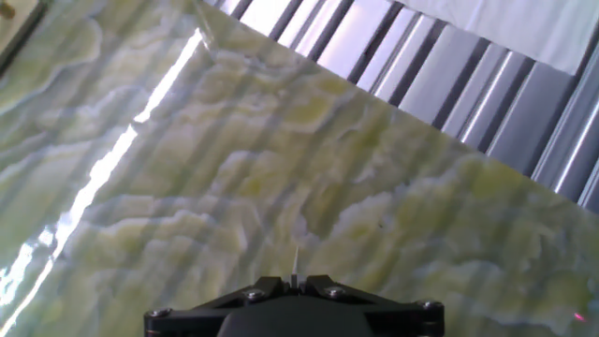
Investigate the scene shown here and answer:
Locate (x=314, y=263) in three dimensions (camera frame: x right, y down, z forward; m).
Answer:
(0.010, 0.077, 0.328)

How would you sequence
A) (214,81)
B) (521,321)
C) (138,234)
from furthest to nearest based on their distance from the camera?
(214,81) → (138,234) → (521,321)

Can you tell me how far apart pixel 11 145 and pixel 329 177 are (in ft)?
0.89

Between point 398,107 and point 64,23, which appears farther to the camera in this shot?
point 64,23

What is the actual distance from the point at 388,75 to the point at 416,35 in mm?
44

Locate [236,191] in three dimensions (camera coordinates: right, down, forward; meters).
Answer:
(-0.054, 0.022, 0.344)

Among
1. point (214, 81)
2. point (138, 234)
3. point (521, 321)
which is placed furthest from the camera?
point (214, 81)

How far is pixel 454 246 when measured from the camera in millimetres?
325

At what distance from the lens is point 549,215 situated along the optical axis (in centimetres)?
32.6

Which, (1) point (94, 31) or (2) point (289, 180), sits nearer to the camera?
(2) point (289, 180)

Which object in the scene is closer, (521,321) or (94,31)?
(521,321)

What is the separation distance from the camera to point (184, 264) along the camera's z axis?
13.13 inches

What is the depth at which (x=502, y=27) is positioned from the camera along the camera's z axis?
1.191 ft

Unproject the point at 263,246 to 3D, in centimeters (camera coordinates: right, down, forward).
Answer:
(-3.1, 6.5, 33.3)

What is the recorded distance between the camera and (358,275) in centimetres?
32.5

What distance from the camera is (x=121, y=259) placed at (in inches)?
13.26

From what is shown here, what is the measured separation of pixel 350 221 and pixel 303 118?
0.307ft

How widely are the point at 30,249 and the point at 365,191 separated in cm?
27.4

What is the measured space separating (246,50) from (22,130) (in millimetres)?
204

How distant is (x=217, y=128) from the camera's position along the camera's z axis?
1.168 feet

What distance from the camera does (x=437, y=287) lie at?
32.0 centimetres

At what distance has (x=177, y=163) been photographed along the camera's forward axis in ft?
1.15

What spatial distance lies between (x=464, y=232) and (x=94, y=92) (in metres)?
0.33
